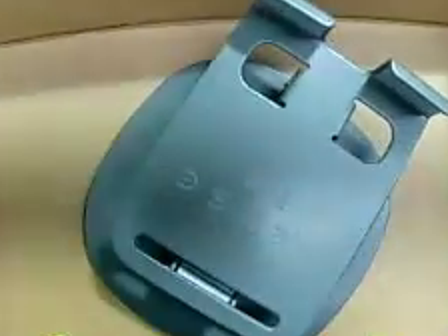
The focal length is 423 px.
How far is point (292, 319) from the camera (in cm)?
10.3
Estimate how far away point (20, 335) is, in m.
0.117
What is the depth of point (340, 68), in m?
0.100
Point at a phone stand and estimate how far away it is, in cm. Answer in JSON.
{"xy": [247, 207], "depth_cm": 10.1}
